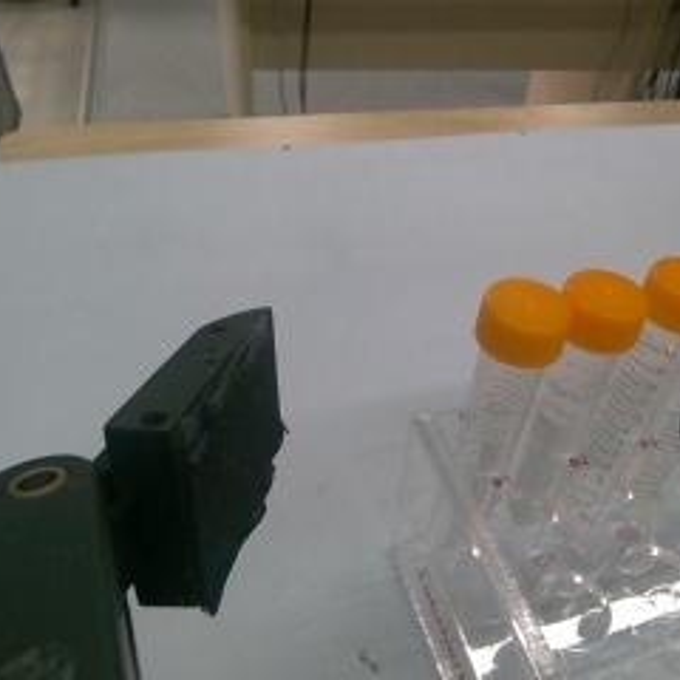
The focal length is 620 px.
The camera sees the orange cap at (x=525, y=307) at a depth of 14cm.
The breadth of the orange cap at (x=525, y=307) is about 2cm.
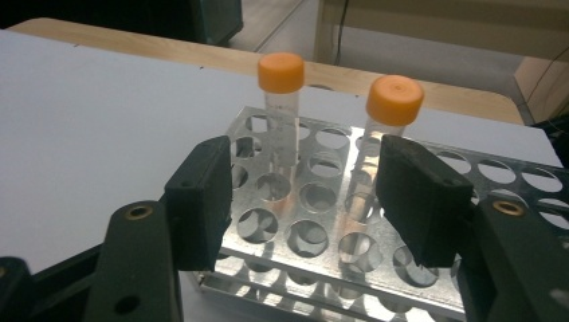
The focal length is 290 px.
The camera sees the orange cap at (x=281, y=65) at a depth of 12cm.
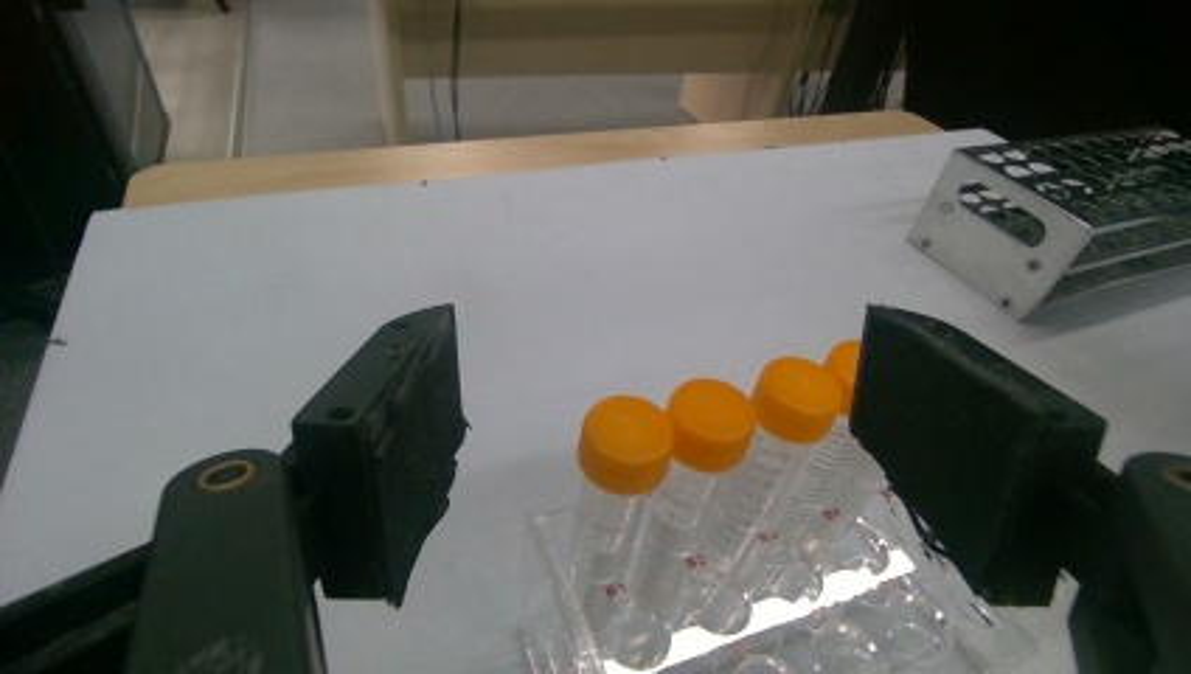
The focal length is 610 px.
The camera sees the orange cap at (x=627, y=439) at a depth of 13cm.
